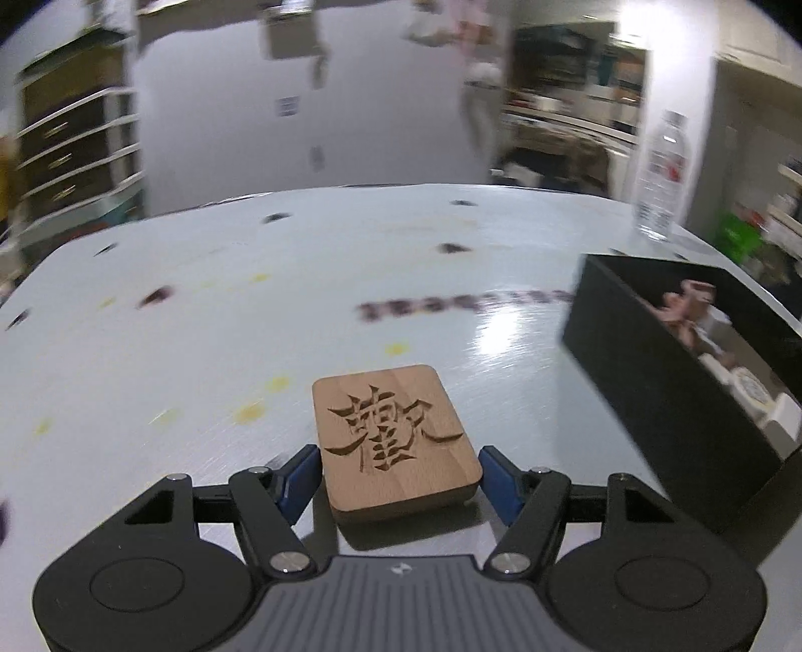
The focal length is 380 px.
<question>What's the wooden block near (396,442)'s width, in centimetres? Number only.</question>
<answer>5.6</answer>
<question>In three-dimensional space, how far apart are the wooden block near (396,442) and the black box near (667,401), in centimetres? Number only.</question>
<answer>13.8</answer>
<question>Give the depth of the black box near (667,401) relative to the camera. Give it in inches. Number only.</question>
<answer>6.1</answer>
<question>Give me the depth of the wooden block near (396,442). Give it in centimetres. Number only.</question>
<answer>14.1</answer>
